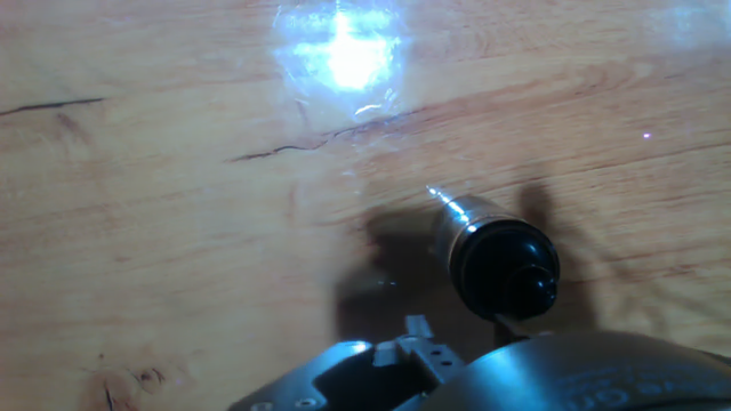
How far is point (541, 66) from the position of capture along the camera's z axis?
0.41 m

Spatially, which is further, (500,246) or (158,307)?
(158,307)

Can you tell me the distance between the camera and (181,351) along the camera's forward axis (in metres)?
0.44

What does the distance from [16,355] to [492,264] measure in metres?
0.40

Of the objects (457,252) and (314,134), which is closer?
(457,252)

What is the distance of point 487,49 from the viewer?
40.3 centimetres

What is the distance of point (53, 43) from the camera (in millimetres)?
395

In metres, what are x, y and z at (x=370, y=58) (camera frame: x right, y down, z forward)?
(-0.002, -0.116, 0.402)

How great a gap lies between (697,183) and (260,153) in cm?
35.5

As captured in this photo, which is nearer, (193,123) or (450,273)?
(450,273)

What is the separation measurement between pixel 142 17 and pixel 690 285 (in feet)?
1.62

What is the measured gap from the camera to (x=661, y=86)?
0.41m

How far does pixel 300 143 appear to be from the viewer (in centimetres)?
41.1

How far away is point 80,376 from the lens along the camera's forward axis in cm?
43.8

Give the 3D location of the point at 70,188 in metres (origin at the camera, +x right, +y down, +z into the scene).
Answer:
(-0.240, -0.015, 0.412)

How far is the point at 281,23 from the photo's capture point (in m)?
0.40

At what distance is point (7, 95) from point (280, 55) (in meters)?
0.21
